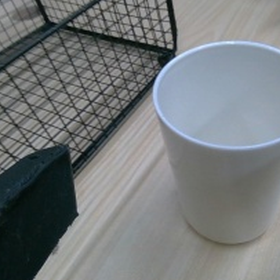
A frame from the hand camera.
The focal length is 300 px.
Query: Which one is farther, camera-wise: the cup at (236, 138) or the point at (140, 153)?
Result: The point at (140, 153) is farther.
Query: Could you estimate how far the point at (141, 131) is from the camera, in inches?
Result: Around 10.4 in.
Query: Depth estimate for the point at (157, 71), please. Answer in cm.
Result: Close to 31.1 cm.
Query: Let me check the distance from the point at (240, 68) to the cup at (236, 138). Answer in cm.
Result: approx 5.2 cm
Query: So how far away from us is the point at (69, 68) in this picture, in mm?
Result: Roughly 349 mm.
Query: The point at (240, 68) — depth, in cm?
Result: Maybe 15.8 cm.
